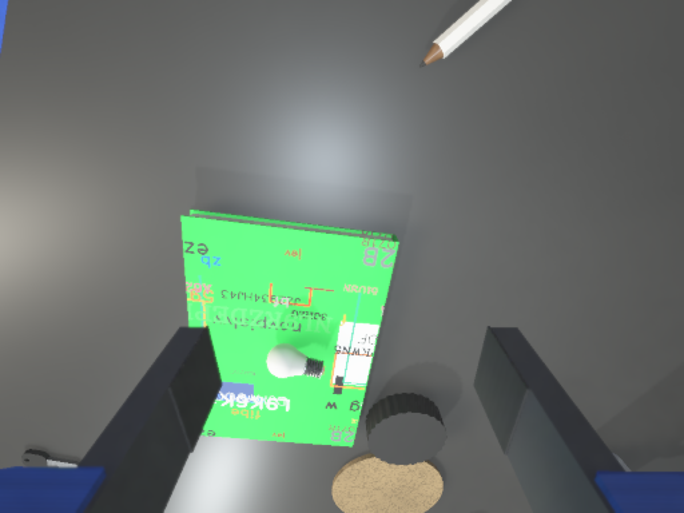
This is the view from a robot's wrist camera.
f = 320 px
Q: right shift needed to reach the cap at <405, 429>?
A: yes
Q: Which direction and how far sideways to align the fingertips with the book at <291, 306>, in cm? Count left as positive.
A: 3
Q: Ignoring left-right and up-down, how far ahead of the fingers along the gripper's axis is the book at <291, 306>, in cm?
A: 9
